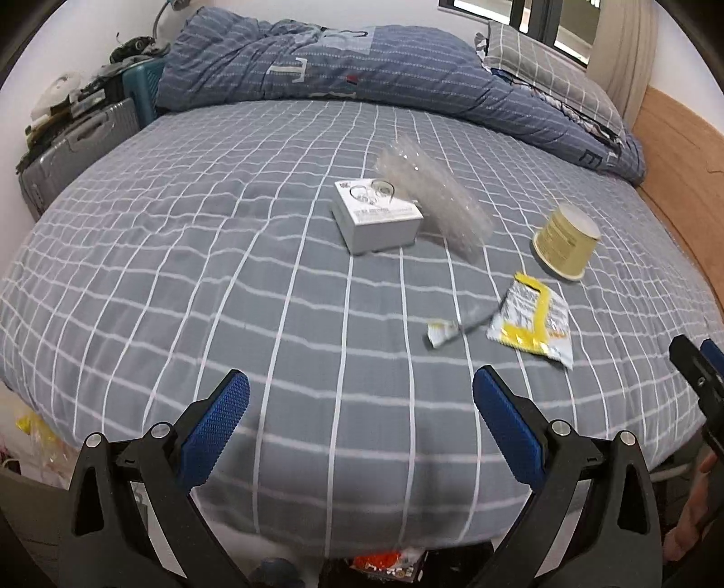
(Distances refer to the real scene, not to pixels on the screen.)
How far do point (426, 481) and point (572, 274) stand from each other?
0.934 ft

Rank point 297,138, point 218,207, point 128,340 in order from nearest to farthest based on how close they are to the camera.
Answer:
point 128,340 → point 218,207 → point 297,138

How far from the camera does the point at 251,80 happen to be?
0.63 m

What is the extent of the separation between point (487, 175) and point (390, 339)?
15.89 inches

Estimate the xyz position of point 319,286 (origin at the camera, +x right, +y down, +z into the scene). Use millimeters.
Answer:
(-34, -9, 234)

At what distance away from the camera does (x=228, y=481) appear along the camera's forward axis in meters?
0.13

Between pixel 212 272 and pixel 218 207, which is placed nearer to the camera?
pixel 212 272

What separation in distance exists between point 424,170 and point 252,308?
193 millimetres

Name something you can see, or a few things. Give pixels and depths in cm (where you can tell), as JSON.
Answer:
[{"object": "small torn strip", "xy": [457, 328], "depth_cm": 21.5}, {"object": "clear plastic tray", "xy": [435, 199]}, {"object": "yellow cup", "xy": [566, 242], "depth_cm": 24.7}, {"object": "white box", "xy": [377, 222], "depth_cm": 24.0}, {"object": "bed", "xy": [181, 281], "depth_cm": 21.8}, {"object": "yellow wrapper", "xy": [532, 326], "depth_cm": 21.9}]

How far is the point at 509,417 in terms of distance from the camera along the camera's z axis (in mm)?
77

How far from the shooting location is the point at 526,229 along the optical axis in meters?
0.33

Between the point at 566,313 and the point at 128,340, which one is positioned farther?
the point at 566,313

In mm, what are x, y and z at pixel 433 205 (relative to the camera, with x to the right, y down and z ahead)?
(71, -88, 250)

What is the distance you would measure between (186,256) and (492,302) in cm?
30.0

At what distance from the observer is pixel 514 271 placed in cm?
27.2

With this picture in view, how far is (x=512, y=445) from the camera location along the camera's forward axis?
7.2 centimetres

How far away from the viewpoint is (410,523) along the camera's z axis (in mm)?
133

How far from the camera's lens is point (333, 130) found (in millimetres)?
511
